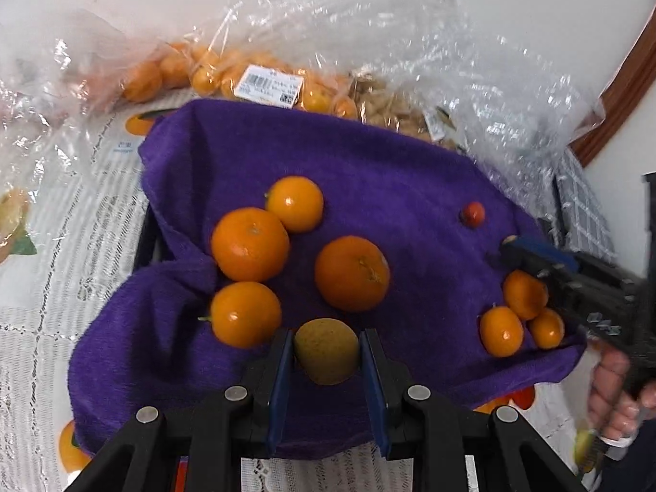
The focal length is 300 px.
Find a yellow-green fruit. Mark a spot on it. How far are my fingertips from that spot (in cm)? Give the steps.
Where the fingertips would meet: at (324, 338), depth: about 13.1 cm
Yellow-green fruit: at (326, 345), depth: about 11.8 cm
Forward = object depth - fingertip depth = 11.8 - 13.1 = -1.3 cm
Right of the fingertips: about 0.1 cm
Down from the fingertips: about 0.0 cm
Straight-line distance = sqrt(forward^2 + right^2 + down^2) = sqrt((-1.3)^2 + 0.1^2 + 0.0^2) = 1.3 cm
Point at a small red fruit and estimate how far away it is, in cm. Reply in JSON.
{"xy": [473, 215], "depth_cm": 23.5}
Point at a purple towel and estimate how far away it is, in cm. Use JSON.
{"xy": [398, 191], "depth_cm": 23.9}
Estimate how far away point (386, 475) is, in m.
0.129
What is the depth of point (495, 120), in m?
0.263
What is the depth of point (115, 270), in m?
0.138
